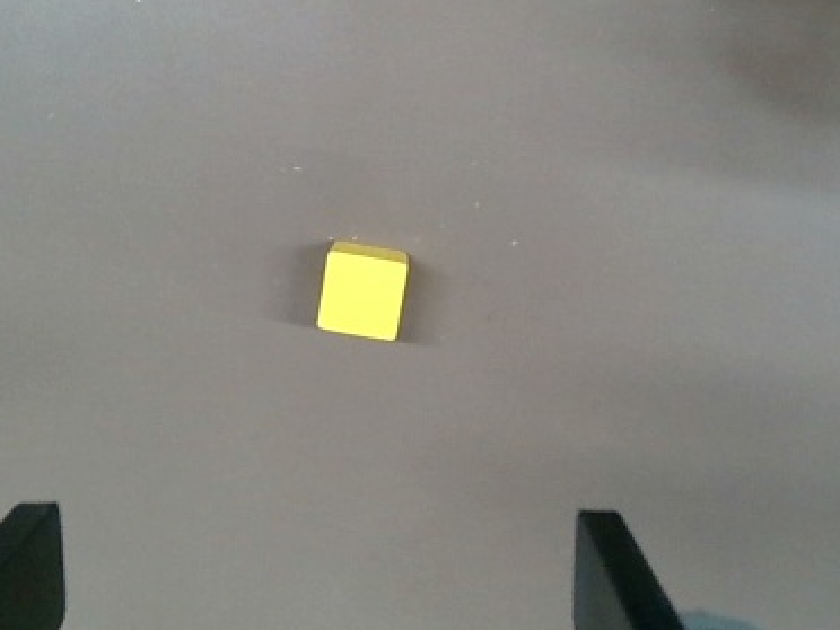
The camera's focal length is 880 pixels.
the block camera range: 0.535 metres
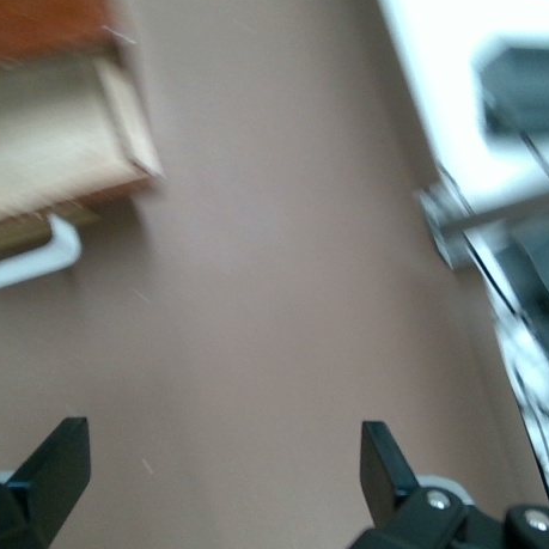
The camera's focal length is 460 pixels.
the handle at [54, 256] camera range: 0.499 metres
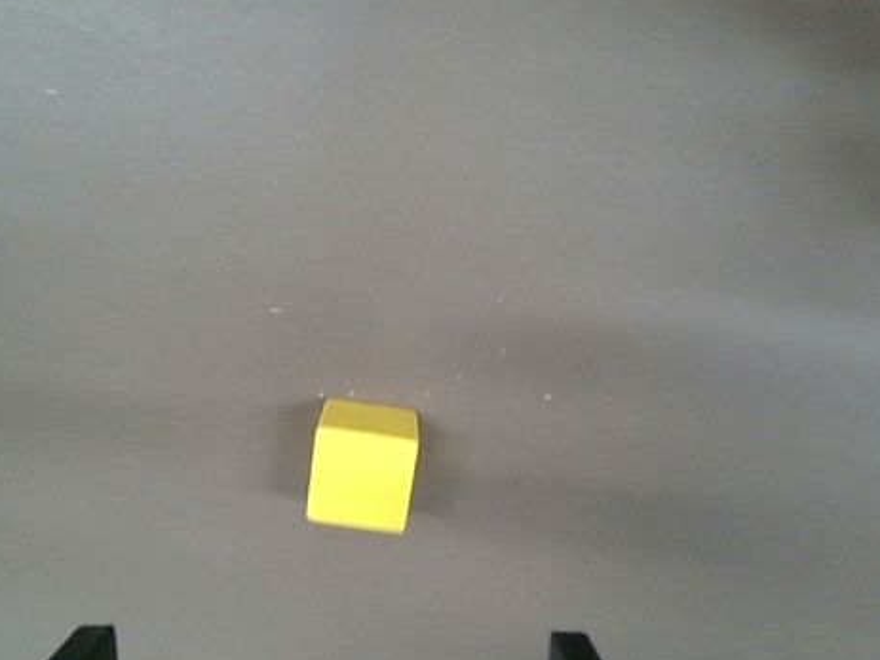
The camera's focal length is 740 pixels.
the block camera range: 0.355 metres
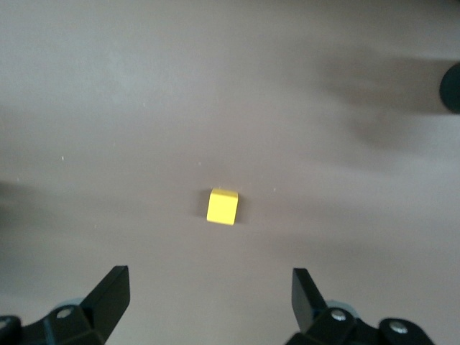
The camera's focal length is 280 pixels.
the block camera range: 0.489 metres
